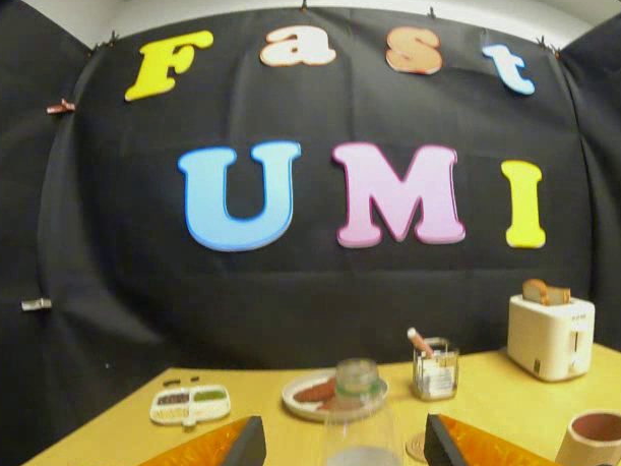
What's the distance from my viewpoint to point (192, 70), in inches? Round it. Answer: The camera is 36 in from point (192, 70).
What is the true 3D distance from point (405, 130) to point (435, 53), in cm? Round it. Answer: Just about 43 cm.
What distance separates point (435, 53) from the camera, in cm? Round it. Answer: Roughly 94 cm.
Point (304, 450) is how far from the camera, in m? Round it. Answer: The depth is 0.38 m.
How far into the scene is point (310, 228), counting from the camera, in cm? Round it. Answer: That's 82 cm.
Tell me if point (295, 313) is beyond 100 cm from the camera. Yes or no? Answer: No
